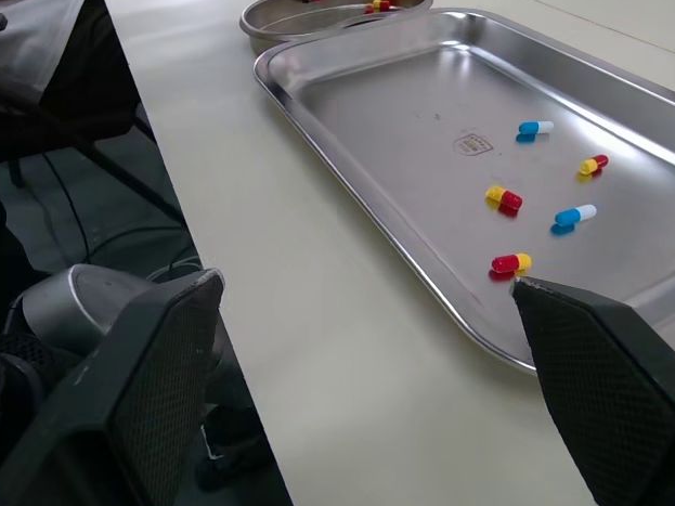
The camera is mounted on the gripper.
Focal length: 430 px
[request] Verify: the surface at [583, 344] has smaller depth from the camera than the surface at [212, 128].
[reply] yes
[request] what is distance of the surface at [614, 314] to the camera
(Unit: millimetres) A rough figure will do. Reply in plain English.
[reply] The distance between the camera and the surface at [614, 314] comes out to 73 millimeters.
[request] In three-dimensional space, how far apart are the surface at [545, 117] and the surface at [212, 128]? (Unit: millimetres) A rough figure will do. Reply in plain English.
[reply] Going straight from the surface at [545, 117] to the surface at [212, 128] covers 232 millimeters.
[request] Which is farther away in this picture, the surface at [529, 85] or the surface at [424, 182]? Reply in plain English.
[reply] Measured from the camera, the farther of the surface at [529, 85] and the surface at [424, 182] is the surface at [529, 85].
